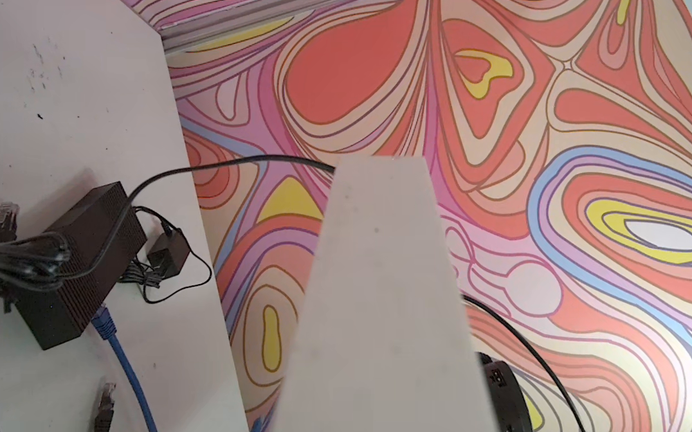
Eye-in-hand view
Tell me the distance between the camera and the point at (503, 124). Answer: Approx. 732 millimetres
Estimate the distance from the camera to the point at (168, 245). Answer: Approx. 526 millimetres
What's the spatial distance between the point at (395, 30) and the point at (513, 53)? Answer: Approx. 221 millimetres
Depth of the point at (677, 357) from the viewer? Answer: Approx. 705 millimetres
